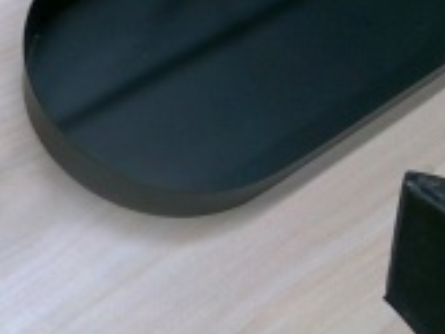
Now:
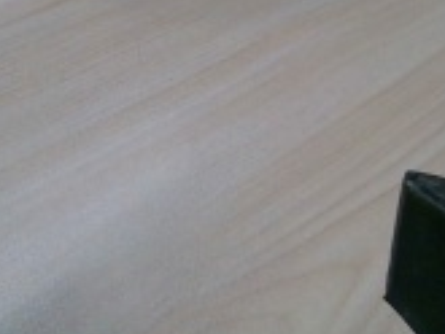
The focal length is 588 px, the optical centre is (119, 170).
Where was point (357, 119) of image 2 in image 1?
out of view
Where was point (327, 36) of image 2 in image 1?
[313, 304]
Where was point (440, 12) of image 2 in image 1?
hidden
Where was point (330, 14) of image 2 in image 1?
[316, 280]
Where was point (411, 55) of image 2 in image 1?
[380, 316]
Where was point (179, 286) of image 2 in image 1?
out of view
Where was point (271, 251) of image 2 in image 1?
out of view
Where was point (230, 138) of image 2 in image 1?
out of view
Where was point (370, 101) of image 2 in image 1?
out of view
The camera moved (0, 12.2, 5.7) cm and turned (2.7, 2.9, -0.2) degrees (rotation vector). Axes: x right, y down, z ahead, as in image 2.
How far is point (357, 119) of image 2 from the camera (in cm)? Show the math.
Match in image 1: out of view, so can't triangulate
Depth ≈ 19.1 cm
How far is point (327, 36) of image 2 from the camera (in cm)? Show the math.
Match in image 1: (313, 304)
Lens distortion: small
Without the rotation = (313, 304) rotated by (-2.7, -2.9, 0.2) degrees = (282, 332)
Disparity in y = 332 - 36 = 296 px
Pixels from centre = 332 - 170 = 162 px
Depth = (focal length · move down - pixels from centre · move ahead) / disparity = (588 · 12.2 - 162 · 5.7) / 296 = (7173.6 - 923.4) / 296 = 6250.2 / 296 = 21.1 cm
